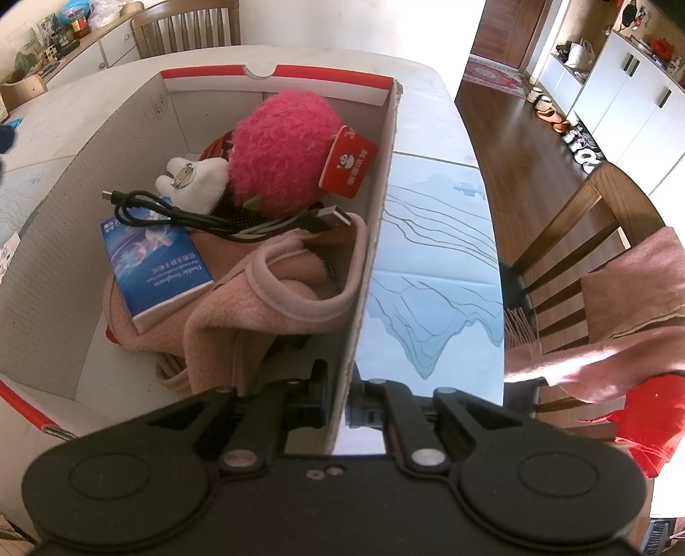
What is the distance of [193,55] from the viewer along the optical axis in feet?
1.396

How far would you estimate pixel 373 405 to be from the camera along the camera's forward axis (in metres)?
0.091

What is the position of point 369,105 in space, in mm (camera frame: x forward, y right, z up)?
(220, 27, 147)

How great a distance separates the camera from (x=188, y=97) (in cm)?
23.1

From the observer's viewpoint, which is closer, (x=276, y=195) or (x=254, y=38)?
(x=276, y=195)

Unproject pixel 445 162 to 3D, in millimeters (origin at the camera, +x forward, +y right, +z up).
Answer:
(314, 120, 142)

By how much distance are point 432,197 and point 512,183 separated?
1.412 metres

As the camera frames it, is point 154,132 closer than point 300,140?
No

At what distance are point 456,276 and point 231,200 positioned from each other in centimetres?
18.5

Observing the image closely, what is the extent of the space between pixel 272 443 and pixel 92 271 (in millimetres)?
233

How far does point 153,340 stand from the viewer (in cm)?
15.3

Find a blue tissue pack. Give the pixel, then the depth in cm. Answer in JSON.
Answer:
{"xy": [156, 261], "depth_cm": 15.4}

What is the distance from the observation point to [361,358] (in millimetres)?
223

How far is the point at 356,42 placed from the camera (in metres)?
0.933

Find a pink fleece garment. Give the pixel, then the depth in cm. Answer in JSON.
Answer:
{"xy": [274, 304], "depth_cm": 11.9}

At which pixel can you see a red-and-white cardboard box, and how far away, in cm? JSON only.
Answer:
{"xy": [274, 75], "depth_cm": 20.6}

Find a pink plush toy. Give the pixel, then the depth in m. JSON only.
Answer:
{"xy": [278, 150], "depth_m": 0.177}

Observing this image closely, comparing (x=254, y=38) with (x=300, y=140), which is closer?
(x=300, y=140)

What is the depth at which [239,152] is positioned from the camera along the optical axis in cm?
18.2

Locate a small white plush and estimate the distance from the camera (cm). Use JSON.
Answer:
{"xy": [195, 180], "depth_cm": 18.5}

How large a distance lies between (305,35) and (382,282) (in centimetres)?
118.0

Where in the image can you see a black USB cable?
(221, 223)

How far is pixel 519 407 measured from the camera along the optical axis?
1.677 feet
